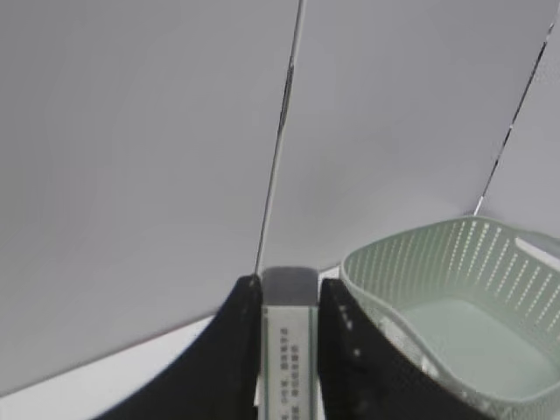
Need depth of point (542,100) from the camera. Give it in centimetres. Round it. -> Around 54 centimetres.
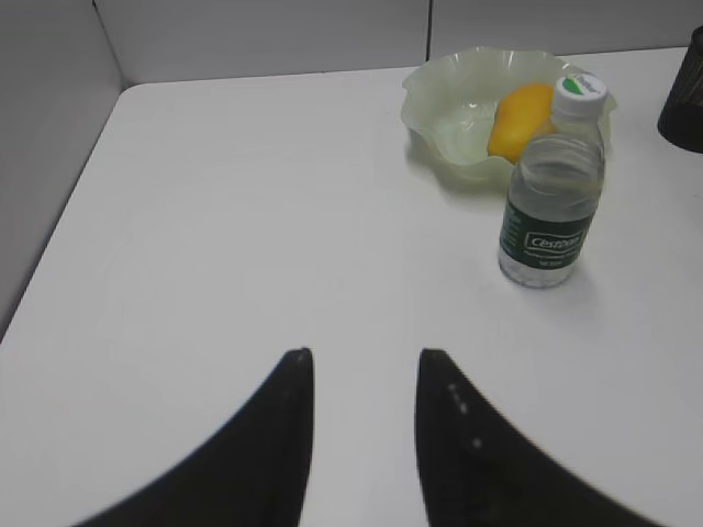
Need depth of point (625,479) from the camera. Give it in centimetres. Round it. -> Around 33 centimetres.
